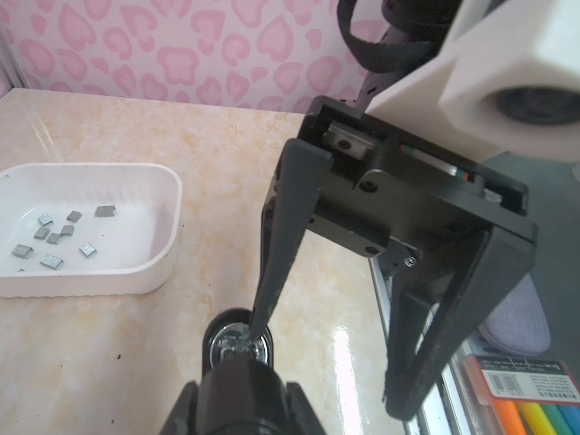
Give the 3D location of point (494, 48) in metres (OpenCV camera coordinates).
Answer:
(0.042, -0.033, 0.072)

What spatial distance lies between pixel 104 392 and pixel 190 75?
0.588 meters

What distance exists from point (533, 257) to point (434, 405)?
24.5cm

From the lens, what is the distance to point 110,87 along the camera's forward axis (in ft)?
2.044

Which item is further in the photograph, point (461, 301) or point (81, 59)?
point (81, 59)

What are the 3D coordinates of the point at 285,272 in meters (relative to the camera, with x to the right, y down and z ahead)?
(-0.003, 0.021, 0.118)

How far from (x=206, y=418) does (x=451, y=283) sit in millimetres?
109

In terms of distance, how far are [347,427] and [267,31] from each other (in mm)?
615

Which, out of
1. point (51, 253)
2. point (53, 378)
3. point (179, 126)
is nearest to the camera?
point (53, 378)

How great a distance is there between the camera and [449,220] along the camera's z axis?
0.136 metres

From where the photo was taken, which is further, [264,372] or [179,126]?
[179,126]

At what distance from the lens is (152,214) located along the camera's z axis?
1.281ft

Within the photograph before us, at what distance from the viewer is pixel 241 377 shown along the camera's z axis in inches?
2.95

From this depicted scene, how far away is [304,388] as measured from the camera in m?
0.291

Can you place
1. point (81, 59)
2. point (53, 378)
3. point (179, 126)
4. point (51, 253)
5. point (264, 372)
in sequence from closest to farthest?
point (264, 372), point (53, 378), point (51, 253), point (179, 126), point (81, 59)

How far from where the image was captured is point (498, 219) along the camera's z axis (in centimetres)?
13.0

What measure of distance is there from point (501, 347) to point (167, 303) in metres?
0.360

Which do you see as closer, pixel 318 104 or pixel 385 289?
pixel 318 104

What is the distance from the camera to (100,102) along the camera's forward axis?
0.555 m

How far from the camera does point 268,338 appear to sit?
0.131 meters

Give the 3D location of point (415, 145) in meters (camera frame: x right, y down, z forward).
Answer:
(0.052, -0.029, 0.138)

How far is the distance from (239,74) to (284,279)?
0.612 metres

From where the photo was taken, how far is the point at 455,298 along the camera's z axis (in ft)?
0.406
